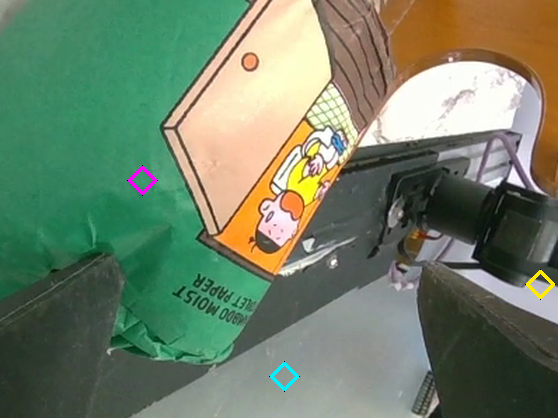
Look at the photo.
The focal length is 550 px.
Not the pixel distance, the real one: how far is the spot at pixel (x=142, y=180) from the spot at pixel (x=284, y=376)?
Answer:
36.4 cm.
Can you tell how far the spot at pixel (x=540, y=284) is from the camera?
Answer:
79.7 cm.
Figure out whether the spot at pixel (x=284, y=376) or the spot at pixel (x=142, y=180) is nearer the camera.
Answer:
The spot at pixel (x=142, y=180).
